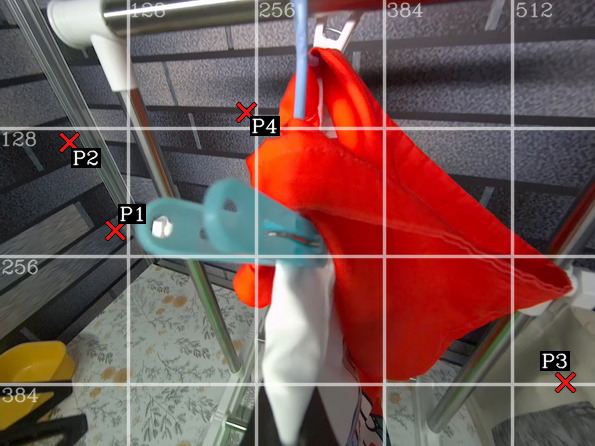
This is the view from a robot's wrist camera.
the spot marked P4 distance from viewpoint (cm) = 46.0
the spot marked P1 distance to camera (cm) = 73.5
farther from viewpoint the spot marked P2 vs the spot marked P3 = spot marked P2
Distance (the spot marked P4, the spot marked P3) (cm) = 57.3
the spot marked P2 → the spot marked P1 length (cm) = 25.7
